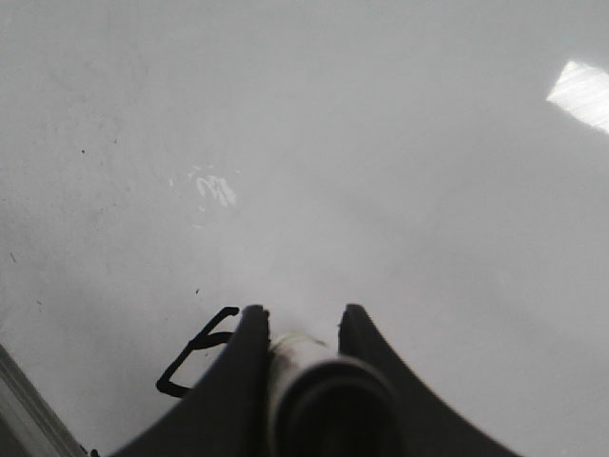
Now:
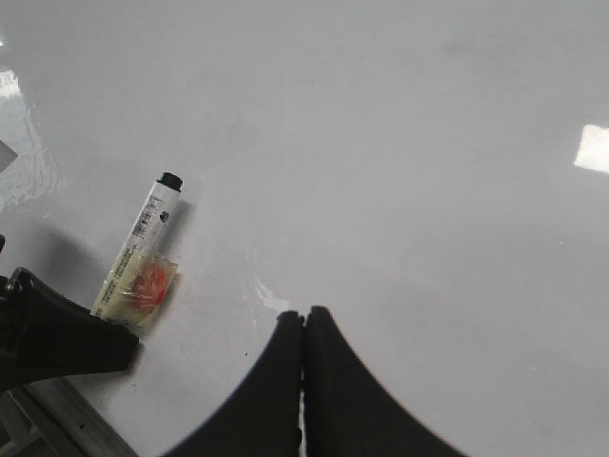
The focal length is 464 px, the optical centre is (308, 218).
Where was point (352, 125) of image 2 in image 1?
out of view
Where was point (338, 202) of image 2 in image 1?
[359, 97]
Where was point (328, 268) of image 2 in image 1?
[330, 192]
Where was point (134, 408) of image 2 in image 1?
[35, 330]
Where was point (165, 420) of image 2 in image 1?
[76, 351]
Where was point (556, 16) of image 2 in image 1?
out of view
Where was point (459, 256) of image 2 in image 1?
[529, 211]
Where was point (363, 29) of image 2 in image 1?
out of view
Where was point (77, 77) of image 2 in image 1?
out of view
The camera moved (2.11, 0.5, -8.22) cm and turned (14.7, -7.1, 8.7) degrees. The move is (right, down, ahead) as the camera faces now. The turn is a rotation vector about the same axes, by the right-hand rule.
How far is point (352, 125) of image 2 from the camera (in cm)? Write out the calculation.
Same point in image 1: out of view, so can't triangulate
Estimated depth ≈ 27.3 cm
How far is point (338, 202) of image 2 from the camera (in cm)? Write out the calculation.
Same point in image 1: (359, 97)
Lens distortion: small
With the camera's turn undone = (359, 97) rotated by (-14.7, 7.1, -8.7) degrees = (406, 207)
Parallax in x = 406 - 338 = 68 px
Pixels from centre = 406 - 308 = 98 px
Depth = (focal length * move right - pixels from centre * move ahead) / parallax = (464 * 2.11 - 98 * (-8.22)) / 68 = (979.04 - (-805.56)) / 68 = 1784.6 / 68 = 26.2 cm
